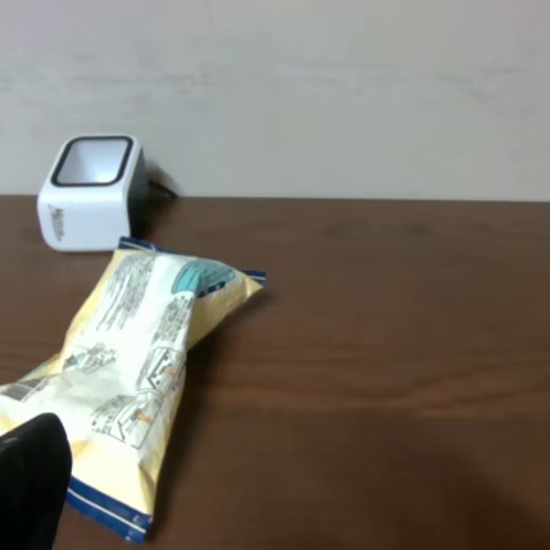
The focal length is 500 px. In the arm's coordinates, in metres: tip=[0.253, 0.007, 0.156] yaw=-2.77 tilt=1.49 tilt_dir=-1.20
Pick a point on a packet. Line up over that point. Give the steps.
Packet: pixel (106, 384)
Spot straight below the gripper: below the picture
Gap right in the picture ≈ -0.119 m
Gap up in the picture ≈ 0.149 m
Picture right, in the arm's axes = (cos(yaw), sin(yaw)) = (cos(-2.77), sin(-2.77)) = (-0.932, -0.363)
Picture up, in the arm's axes = (-sin(yaw), cos(yaw)) = (0.363, -0.932)
Move = gap right × picture right + gap up × picture up = -0.119 × (-0.932, -0.363) + 0.149 × (0.363, -0.932) = (0.165, -0.096) m
Goal = tip + move = (0.253, 0.007) + (0.165, -0.096) = (0.418, -0.089) m
Length of the move = √(0.165² + (-0.096)²) = 0.191 m
Lined up to begin with (within 0.02 m)? 0.191 ≥ 0.02, so no
